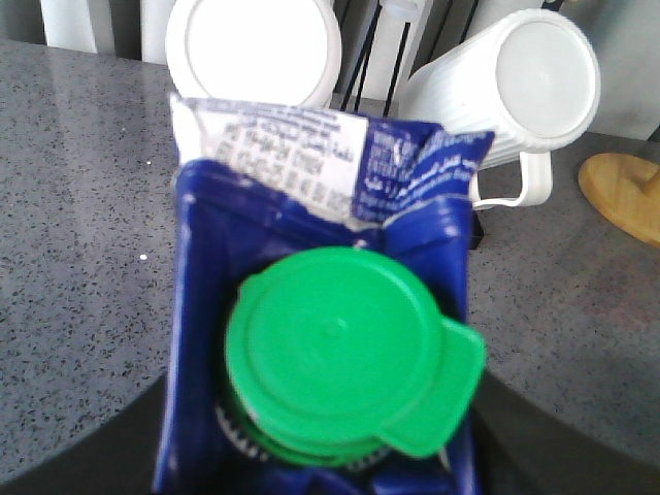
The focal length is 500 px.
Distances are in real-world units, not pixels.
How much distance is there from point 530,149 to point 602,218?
24.1 centimetres

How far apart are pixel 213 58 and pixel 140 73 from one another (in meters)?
0.252

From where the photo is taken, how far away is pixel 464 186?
7.6cm

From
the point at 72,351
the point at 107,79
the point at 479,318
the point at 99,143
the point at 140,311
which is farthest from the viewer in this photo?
the point at 107,79

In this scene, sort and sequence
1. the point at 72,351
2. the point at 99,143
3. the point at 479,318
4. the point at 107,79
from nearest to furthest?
the point at 72,351 < the point at 479,318 < the point at 99,143 < the point at 107,79

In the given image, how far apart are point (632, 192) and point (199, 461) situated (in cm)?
51.5

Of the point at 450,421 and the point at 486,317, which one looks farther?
the point at 486,317

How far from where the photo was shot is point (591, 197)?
1.561 feet

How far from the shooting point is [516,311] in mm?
355

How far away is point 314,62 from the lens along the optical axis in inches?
9.64

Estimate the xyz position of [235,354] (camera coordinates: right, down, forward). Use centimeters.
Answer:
(-1.3, 1.8, 6.9)

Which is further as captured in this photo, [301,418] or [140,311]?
[140,311]

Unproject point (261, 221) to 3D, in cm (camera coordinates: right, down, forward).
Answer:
(-1.1, -0.1, 7.8)

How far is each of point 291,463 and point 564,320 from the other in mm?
335

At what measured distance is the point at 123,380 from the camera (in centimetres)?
25.8

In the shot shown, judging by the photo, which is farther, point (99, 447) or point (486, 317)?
point (486, 317)

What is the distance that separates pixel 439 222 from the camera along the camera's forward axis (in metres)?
0.077

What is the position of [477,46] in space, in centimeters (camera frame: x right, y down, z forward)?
(7.9, -9.6, 27.5)

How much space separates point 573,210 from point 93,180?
40.0 centimetres

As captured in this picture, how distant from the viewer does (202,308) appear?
0.230ft

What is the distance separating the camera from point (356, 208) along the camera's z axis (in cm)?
8.4

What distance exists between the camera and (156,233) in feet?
1.084

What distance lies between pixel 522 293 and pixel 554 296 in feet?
0.085
